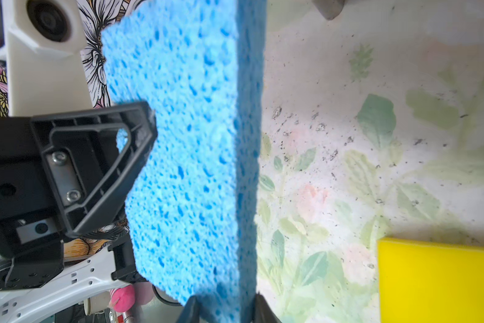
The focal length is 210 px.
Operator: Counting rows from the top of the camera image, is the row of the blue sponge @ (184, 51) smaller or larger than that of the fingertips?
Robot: The row number is smaller for the blue sponge @ (184, 51).
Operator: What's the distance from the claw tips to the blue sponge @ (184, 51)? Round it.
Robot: The blue sponge @ (184, 51) is 10 cm away.
